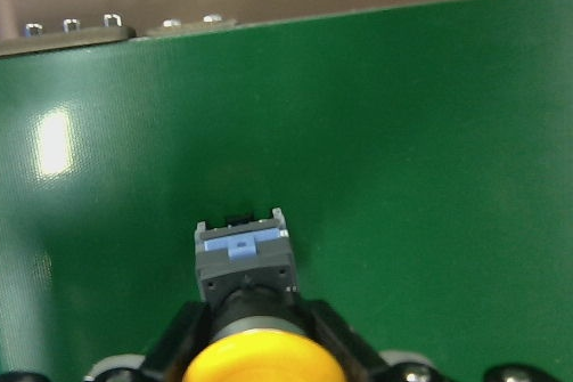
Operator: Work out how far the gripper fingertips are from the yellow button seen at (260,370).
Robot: Around 0.04 metres.
